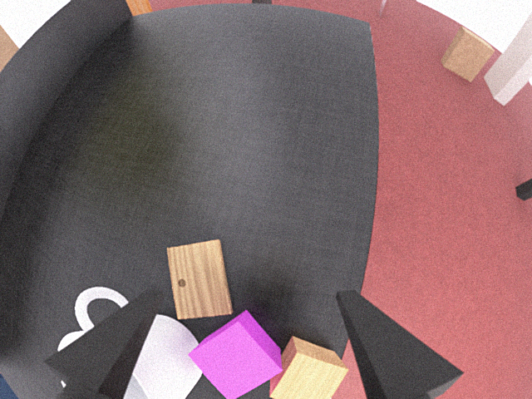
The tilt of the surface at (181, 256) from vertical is 90 degrees.
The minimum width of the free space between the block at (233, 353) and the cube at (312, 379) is 0.2 inches.
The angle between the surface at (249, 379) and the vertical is 90 degrees.
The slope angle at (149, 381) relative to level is 90 degrees.
